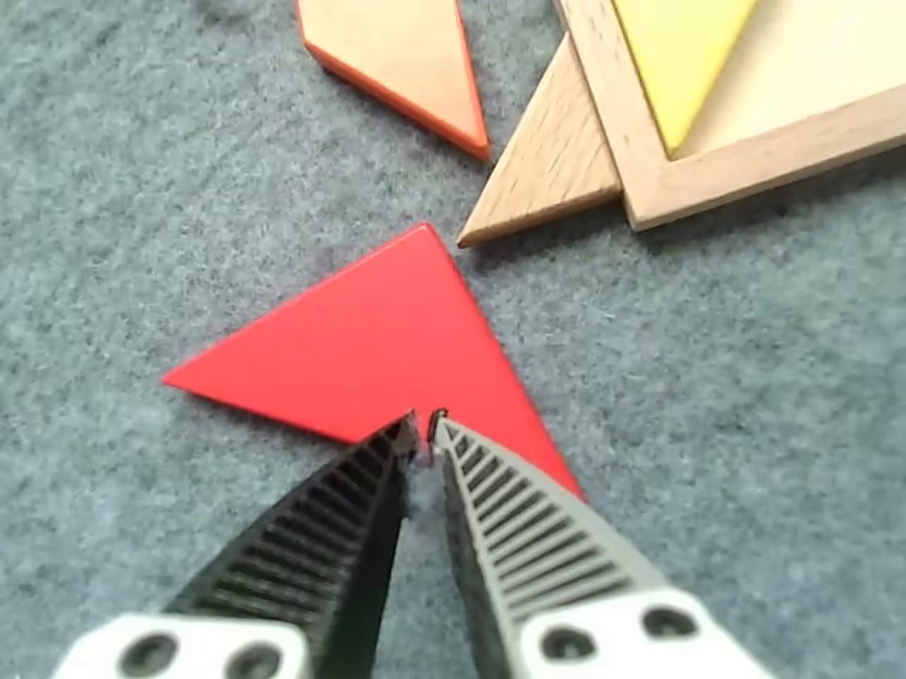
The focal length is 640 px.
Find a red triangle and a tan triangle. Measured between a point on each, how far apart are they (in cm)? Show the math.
Red triangle: pixel (388, 340), depth ≈ 13.1 cm
Tan triangle: pixel (555, 170), depth ≈ 12.7 cm
Difference across the image ≈ 4.8 cm
Depth difference = 13.1 - 12.7 = 0.4 cm
Distance = sqrt(difference across the image^2 + depth difference^2) = sqrt(4.8^2 + 0.4^2) = 4.8 cm
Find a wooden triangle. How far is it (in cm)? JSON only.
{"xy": [401, 50], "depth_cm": 13.3}
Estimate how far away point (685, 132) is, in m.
0.122
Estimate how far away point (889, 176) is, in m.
0.125
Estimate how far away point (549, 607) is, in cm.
7.8
